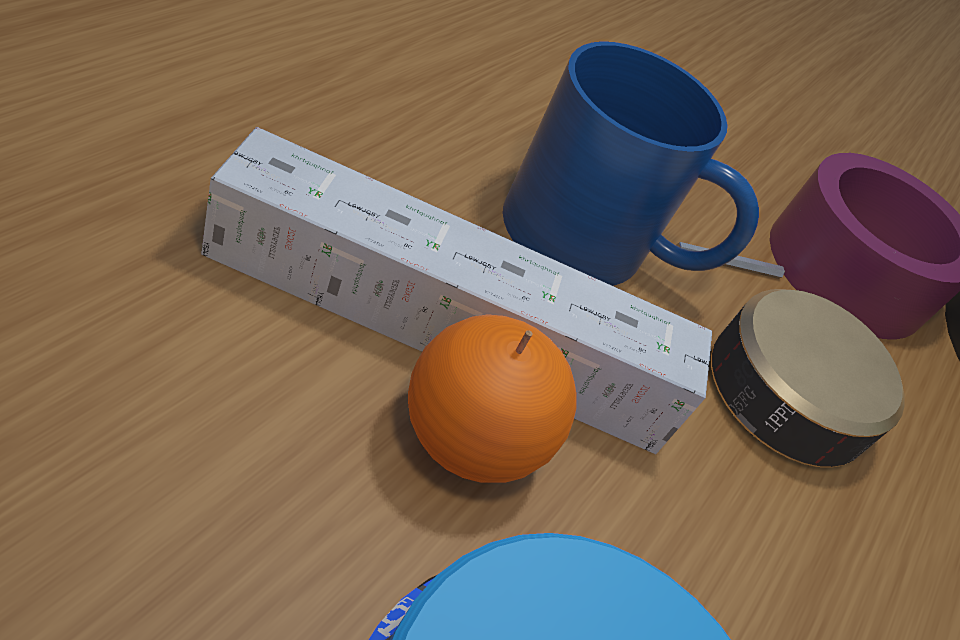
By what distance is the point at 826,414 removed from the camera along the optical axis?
368 mm

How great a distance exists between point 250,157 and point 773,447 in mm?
259

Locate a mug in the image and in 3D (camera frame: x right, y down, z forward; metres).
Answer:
(619, 175), at (0.061, -0.063, 0.375)

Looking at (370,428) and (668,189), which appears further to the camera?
(668,189)

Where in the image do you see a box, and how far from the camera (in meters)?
(447, 280), 0.333 meters

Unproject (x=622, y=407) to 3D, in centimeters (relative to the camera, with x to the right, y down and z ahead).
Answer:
(5.9, 3.6, 35.4)

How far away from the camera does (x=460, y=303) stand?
0.338 metres

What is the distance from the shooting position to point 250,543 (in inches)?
11.28

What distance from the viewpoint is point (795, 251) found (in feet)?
1.568

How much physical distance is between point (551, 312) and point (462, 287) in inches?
1.46

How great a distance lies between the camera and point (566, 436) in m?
0.313

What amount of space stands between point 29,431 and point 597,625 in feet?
0.693

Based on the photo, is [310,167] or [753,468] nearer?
[310,167]

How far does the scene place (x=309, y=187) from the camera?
0.342 m

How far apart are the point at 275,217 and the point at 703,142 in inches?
8.06

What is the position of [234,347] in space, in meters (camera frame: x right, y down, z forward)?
(-0.096, 0.011, 0.335)

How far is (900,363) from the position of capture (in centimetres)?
46.8

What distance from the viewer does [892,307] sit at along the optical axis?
0.458 metres

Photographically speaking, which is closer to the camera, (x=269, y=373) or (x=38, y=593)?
(x=38, y=593)
